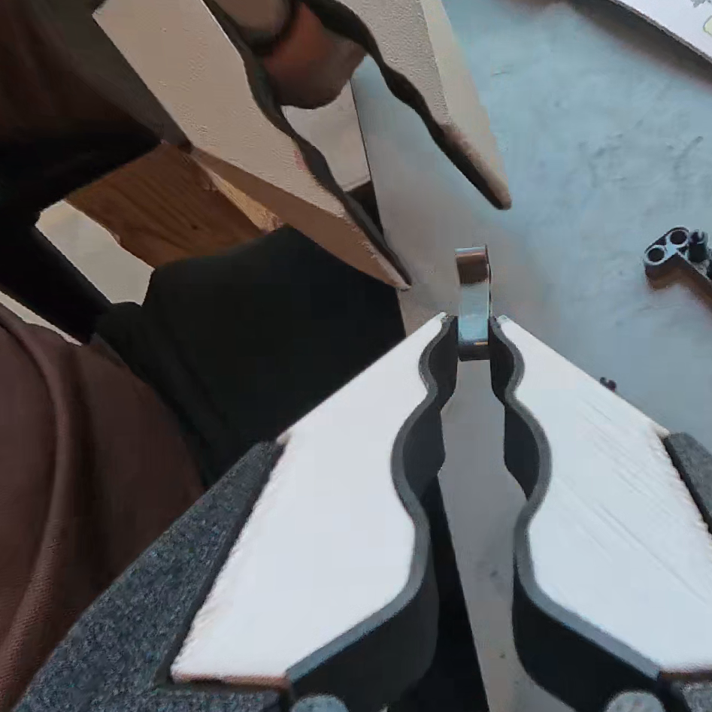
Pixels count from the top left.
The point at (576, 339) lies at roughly 0.17m from the camera.
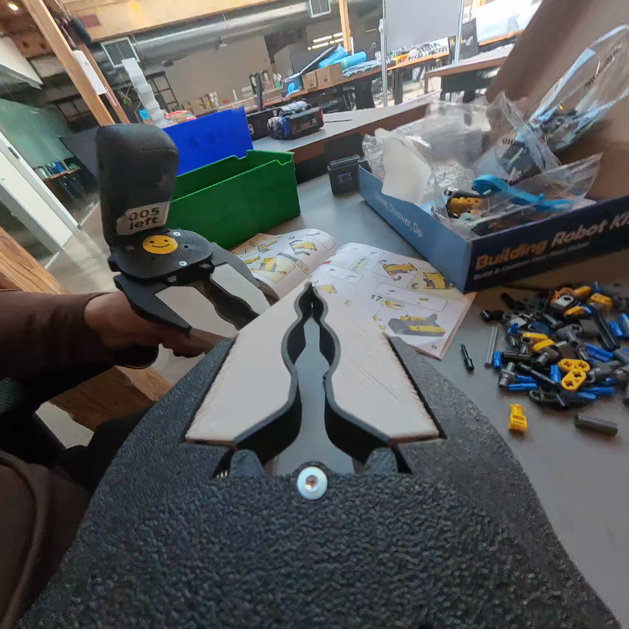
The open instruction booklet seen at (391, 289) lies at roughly 0.28m from the camera.
